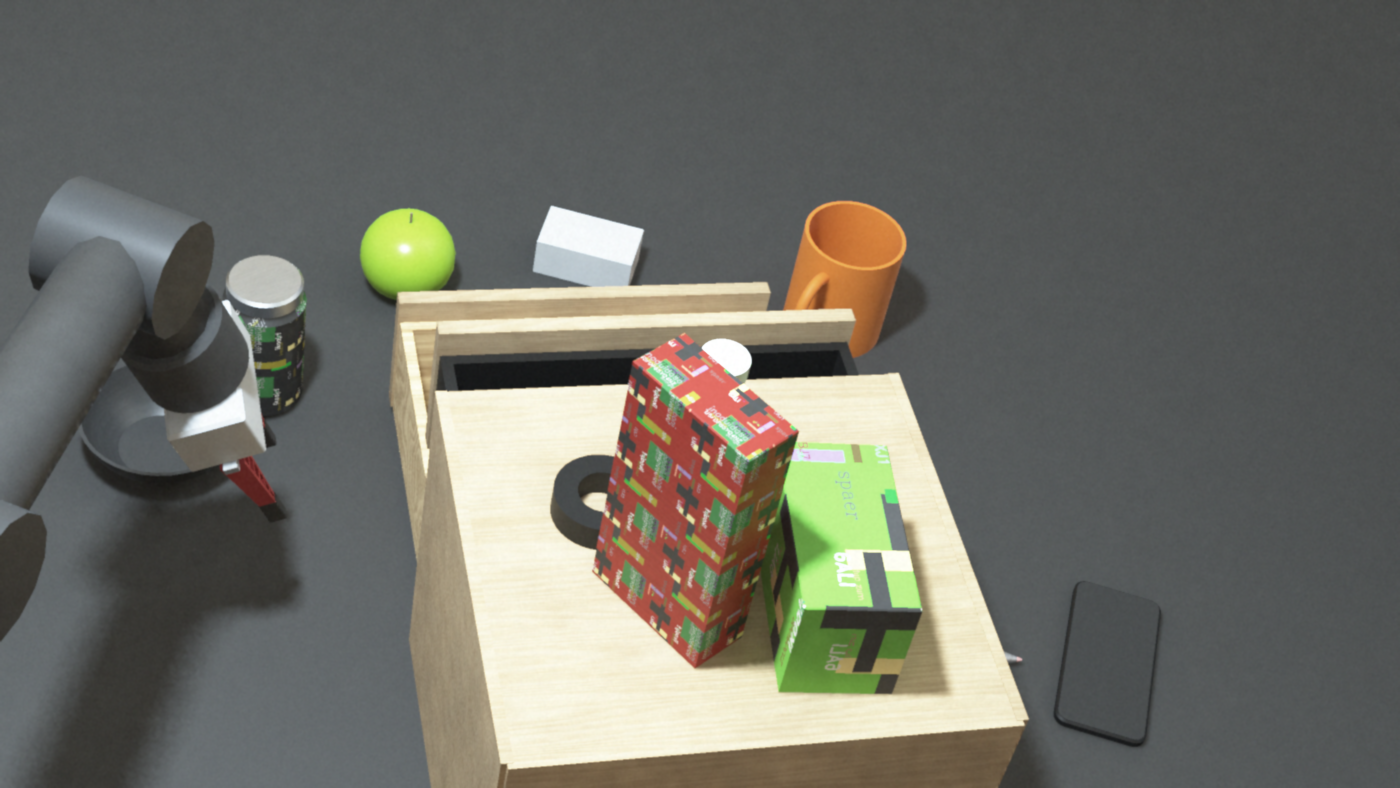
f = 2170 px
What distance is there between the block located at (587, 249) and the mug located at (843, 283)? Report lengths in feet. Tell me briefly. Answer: ~0.7 ft
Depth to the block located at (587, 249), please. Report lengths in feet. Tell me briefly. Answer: Roughly 6.0 ft from the viewpoint.
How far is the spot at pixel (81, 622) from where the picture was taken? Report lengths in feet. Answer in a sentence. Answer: The camera is 5.0 ft from the spot at pixel (81, 622).
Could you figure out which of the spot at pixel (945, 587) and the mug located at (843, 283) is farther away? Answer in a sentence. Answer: The mug located at (843, 283) lies farther out.
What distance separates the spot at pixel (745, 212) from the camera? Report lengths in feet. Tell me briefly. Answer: Depth: 6.4 ft.
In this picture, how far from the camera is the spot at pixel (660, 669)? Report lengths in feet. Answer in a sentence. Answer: The depth is 4.1 ft.
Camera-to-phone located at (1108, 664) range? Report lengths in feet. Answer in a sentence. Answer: It's roughly 5.4 ft from the lens.
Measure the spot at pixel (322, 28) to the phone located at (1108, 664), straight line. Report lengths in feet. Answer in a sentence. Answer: It's about 3.1 ft.
